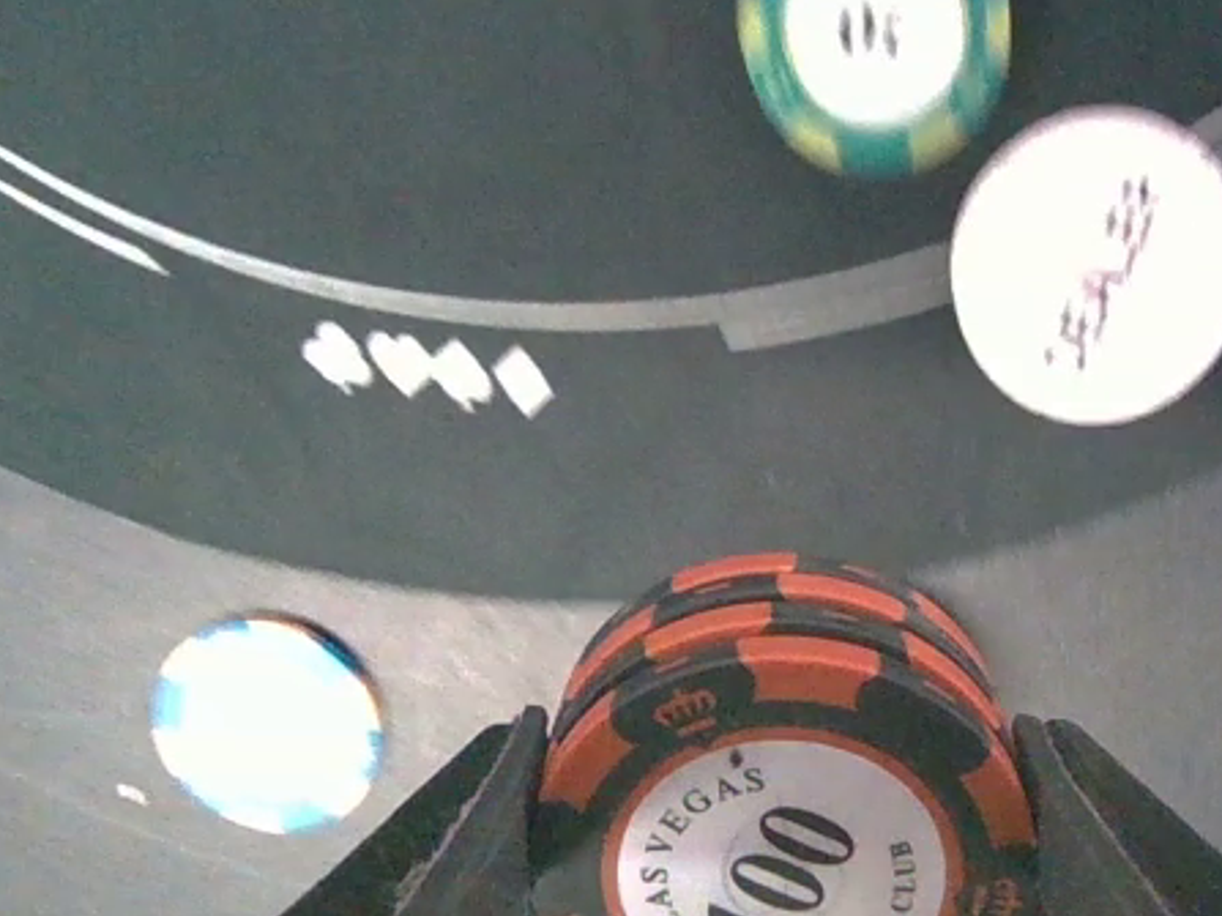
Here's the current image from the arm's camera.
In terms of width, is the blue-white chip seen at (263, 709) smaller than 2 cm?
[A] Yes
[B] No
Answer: B
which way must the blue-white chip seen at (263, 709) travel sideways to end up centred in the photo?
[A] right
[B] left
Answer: A
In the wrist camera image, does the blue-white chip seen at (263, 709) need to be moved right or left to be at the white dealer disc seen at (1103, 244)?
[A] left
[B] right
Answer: B
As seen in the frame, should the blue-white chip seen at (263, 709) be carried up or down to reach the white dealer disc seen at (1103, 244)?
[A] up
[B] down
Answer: A
